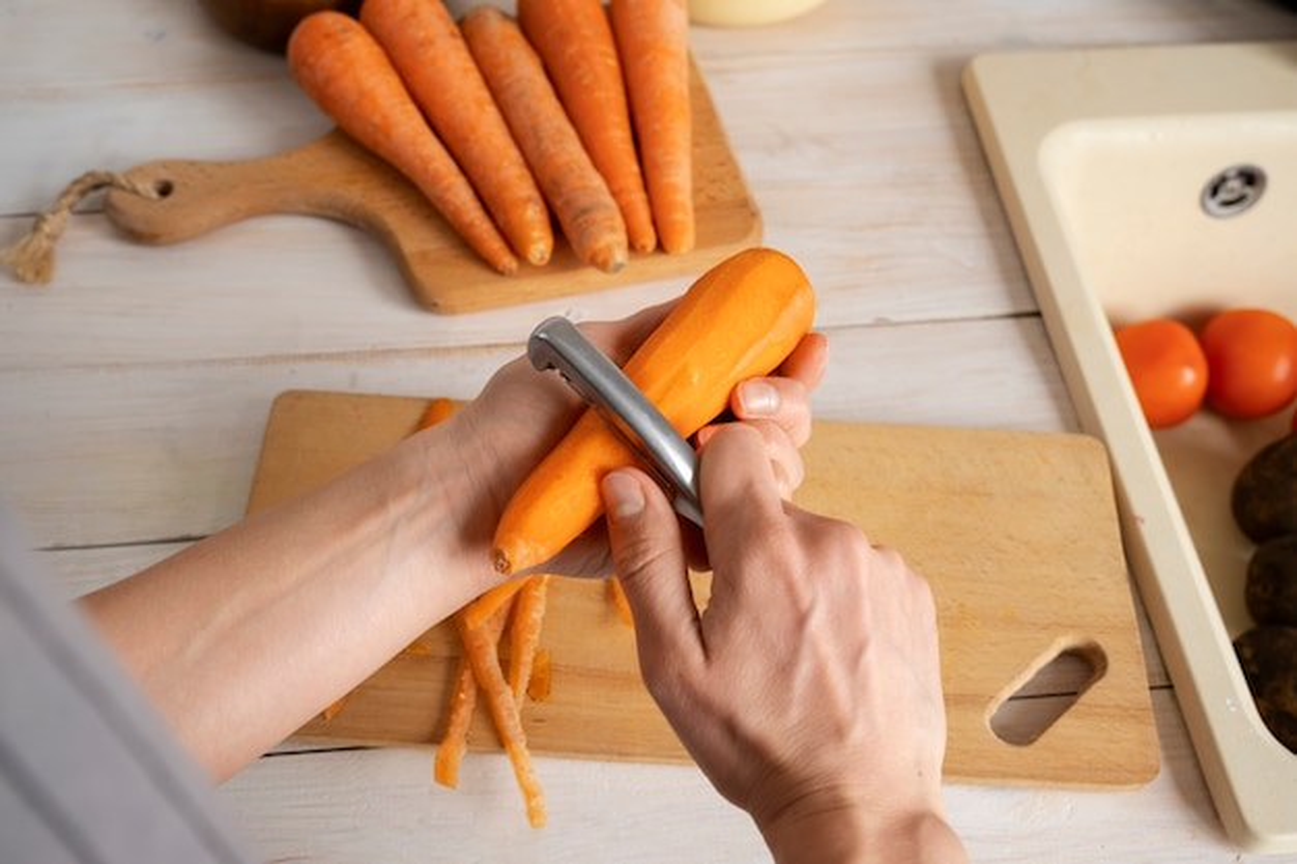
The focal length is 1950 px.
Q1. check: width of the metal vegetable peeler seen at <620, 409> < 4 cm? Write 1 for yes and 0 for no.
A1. 1

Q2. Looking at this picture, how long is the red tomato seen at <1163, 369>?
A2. 5.9 cm

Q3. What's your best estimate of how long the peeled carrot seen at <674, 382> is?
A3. 17.6 cm

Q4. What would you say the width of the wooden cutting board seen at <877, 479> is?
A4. 16.8 cm

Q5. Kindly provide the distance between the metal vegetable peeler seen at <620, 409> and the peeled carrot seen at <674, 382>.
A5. 6.6 cm

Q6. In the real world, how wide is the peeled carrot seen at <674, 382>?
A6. 4.0 cm

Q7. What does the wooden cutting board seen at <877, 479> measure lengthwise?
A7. 40.7 cm

